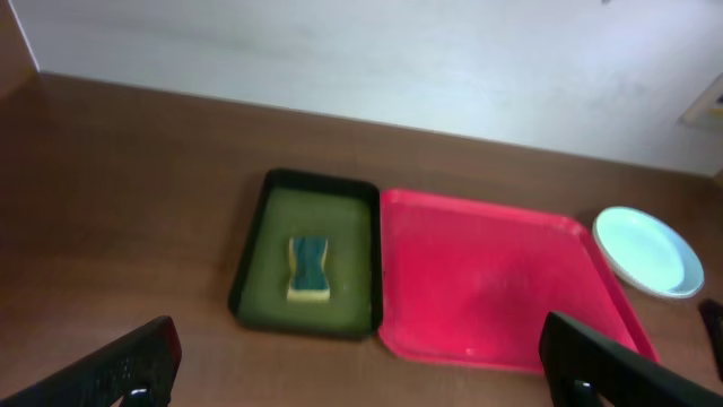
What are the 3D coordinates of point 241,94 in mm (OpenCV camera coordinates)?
(-258, -233, 775)

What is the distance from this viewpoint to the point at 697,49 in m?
0.73

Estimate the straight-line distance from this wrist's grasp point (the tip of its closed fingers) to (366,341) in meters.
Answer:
0.40

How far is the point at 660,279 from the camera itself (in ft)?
2.13

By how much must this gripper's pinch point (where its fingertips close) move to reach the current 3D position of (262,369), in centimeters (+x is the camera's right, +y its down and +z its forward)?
(-11.5, 15.6, 32.5)

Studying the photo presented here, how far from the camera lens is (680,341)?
571 mm

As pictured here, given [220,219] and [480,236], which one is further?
[480,236]

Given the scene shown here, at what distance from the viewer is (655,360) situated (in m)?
0.53

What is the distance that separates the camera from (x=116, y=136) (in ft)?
2.09

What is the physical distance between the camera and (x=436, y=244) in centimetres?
61.0

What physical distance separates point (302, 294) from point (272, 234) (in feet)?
0.39

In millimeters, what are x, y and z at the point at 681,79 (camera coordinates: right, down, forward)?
(680, -266, 775)

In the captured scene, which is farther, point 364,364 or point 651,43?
point 651,43

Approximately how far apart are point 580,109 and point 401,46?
17.28 inches

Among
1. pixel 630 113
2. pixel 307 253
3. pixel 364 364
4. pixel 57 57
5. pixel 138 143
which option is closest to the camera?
pixel 364 364

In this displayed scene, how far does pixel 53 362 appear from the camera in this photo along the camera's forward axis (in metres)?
0.38

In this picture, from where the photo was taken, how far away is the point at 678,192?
89.8cm

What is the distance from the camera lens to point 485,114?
82.7 cm

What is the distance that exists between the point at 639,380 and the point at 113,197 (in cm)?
63.9

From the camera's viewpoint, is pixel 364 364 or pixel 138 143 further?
pixel 138 143

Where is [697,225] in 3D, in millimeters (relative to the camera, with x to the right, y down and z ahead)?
(748, 47, 812)

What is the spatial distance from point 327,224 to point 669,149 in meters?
0.91

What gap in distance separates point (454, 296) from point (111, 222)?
0.51 m

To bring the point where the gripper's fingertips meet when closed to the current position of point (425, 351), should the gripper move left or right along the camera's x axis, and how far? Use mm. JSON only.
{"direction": "right", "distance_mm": 82}

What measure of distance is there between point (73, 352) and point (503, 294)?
55.7cm

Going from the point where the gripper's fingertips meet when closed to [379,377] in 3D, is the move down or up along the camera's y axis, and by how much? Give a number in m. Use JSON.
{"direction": "down", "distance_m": 0.174}

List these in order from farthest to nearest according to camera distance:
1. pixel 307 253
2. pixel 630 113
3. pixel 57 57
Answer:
pixel 630 113, pixel 57 57, pixel 307 253
